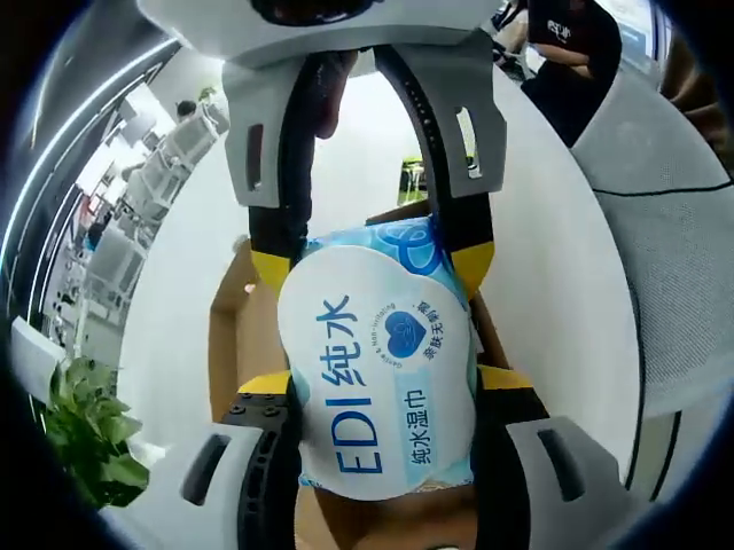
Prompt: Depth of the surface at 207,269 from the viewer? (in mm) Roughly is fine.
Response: 387 mm

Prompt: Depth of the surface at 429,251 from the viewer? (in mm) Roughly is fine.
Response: 100 mm

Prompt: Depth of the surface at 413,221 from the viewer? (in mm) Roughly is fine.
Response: 113 mm

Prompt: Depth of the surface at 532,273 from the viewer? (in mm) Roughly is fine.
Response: 230 mm

